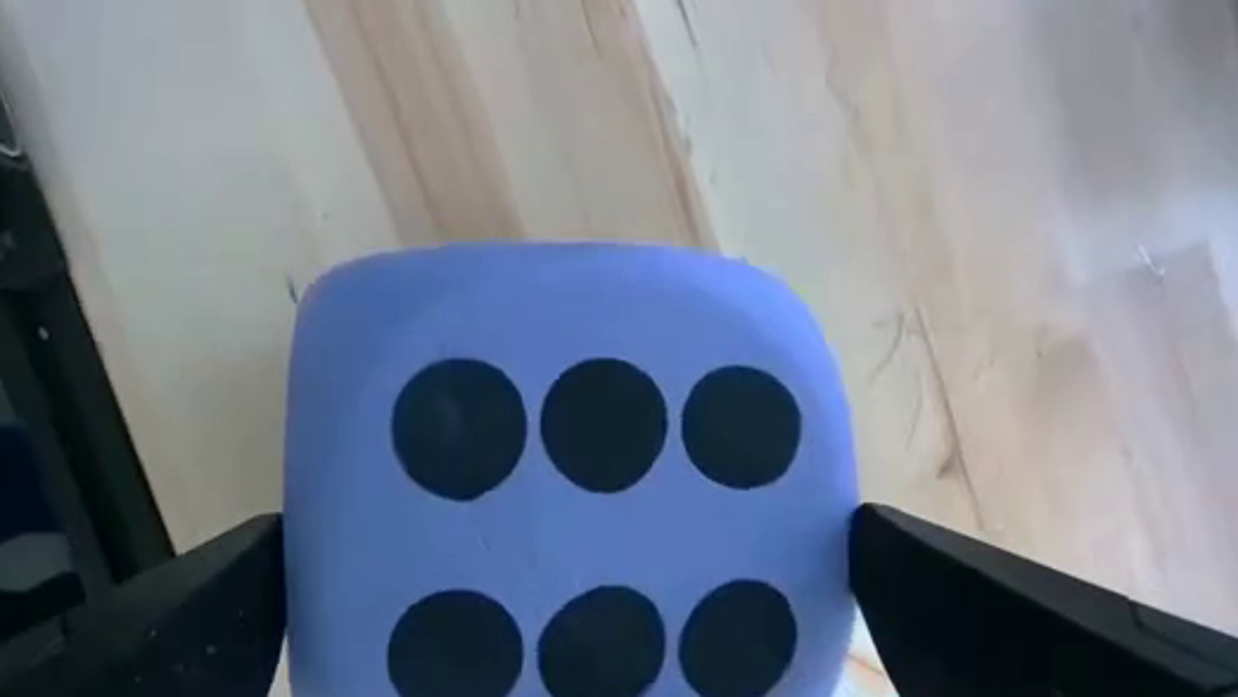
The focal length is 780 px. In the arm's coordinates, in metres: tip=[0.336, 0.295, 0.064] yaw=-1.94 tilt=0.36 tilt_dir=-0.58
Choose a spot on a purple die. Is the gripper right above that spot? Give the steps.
Purple die: at (570, 522)
Going straight down, the gripper lands at: (592, 555)
Offset right in the picture ≈ -0.005 m
Offset up in the picture ≈ 0.005 m
Picture right, in the arm's axes = (cos(yaw), sin(yaw)) = (cos(-1.94), sin(-1.94)) = (-0.361, -0.933)
Picture up, in the arm's axes = (-sin(yaw), cos(yaw)) = (0.933, -0.361)
Move = offset right × picture right + offset up × picture up = -0.005 × (-0.361, -0.933) + 0.005 × (0.933, -0.361) = (0.006, 0.003) m
Goal = tip + move = (0.336, 0.295) + (0.006, 0.003) = (0.342, 0.298) m
Length of the move = √(0.006² + 0.003²) = 0.007 m
Lined up (within 0.02 m)? 0.007 < 0.02, so yes
